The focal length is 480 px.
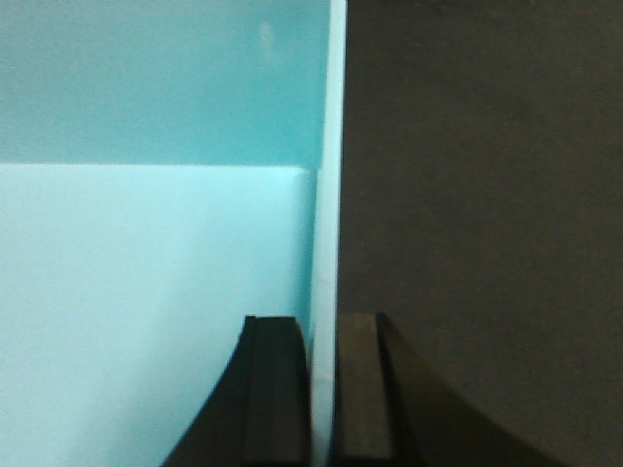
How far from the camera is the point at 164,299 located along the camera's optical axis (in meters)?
0.218

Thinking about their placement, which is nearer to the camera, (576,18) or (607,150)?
(607,150)

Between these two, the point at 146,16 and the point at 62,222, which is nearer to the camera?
the point at 146,16

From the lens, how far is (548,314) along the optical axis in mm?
447

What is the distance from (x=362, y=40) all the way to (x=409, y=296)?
380mm

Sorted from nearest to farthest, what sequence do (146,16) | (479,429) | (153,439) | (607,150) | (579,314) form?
1. (479,429)
2. (146,16)
3. (153,439)
4. (579,314)
5. (607,150)

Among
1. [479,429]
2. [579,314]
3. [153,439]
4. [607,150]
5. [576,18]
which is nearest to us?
[479,429]

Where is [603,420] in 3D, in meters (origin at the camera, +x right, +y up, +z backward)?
(0.234, -0.164, -0.392)

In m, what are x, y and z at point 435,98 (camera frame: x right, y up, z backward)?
(0.155, 0.151, -0.611)

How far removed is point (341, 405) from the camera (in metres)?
0.086

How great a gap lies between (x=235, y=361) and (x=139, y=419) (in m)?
0.140

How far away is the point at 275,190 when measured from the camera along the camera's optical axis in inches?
9.60

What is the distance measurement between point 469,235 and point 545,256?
74 mm

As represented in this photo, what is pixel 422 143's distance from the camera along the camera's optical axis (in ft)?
1.875

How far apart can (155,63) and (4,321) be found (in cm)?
12.4

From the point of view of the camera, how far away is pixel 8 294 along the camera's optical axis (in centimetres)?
20.7

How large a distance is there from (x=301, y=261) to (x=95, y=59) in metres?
0.121

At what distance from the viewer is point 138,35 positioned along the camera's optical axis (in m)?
0.178

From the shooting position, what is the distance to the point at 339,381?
0.092 m

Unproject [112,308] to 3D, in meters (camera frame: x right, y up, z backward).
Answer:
(-0.089, -0.040, -0.215)

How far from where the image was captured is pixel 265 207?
238 mm

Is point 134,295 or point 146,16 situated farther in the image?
point 134,295

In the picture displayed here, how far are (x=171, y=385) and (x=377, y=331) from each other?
0.462ft
